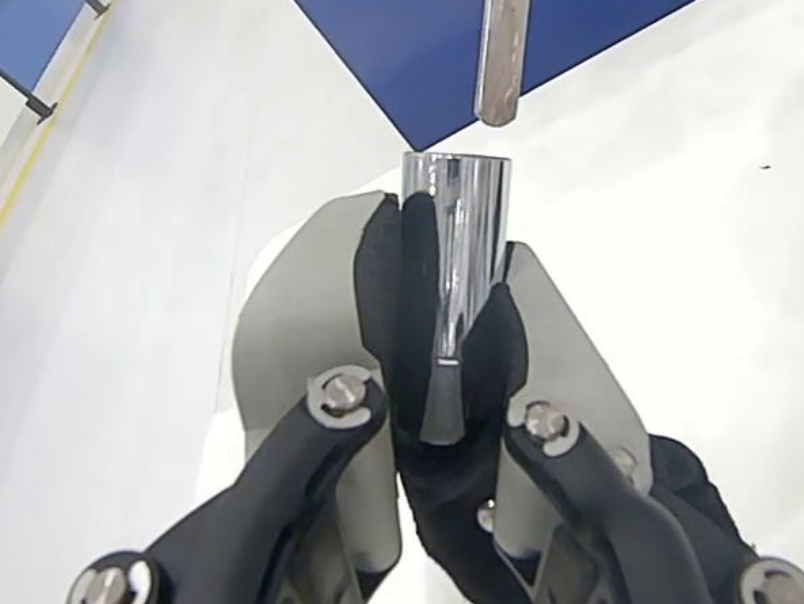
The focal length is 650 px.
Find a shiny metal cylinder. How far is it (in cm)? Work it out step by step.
Location: (465, 189)
Endpoints: (445, 443), (456, 154)
Size in the image = √((456 − 445)² + (443 − 154)²) = 289 px
Physical size ≈ 5.0 cm
Depth = focal length × physical size / size in the image = 650 × 5.0 / 289 = 11.2 cm
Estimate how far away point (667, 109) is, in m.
0.525
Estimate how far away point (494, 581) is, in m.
0.108
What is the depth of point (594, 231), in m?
0.490
